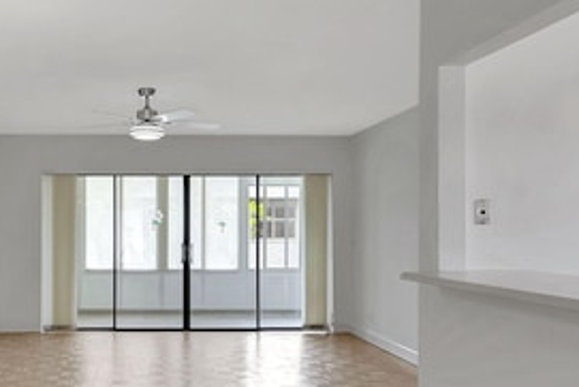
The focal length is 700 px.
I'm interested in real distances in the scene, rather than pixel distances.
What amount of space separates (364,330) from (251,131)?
264cm

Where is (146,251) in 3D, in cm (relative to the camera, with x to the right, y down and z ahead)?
(-201, 81, 950)

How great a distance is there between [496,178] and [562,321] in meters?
1.02

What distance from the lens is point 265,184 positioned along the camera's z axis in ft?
31.2

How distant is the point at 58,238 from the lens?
826 centimetres

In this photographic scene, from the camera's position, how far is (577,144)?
10.9ft

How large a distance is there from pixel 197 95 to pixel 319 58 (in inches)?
55.7

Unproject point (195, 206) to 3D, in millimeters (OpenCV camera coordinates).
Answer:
(-1321, 184, 9543)

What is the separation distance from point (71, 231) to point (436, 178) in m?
6.06

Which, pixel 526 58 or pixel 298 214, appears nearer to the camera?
pixel 526 58

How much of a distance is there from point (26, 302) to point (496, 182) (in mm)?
6199

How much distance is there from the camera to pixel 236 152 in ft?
27.5

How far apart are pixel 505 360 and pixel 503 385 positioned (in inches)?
3.8

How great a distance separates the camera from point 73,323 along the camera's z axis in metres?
8.22

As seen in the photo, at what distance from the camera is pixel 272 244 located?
966 centimetres

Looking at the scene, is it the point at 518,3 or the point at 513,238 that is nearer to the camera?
the point at 518,3

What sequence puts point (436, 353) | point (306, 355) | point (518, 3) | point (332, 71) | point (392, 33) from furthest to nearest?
point (306, 355) → point (332, 71) → point (392, 33) → point (436, 353) → point (518, 3)

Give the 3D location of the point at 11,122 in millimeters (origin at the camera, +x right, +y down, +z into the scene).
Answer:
(-2965, -759, 7083)

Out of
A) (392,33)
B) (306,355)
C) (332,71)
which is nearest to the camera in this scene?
(392,33)

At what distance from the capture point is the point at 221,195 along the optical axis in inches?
379

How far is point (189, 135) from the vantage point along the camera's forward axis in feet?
26.9

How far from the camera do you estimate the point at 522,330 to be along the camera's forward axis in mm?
2576
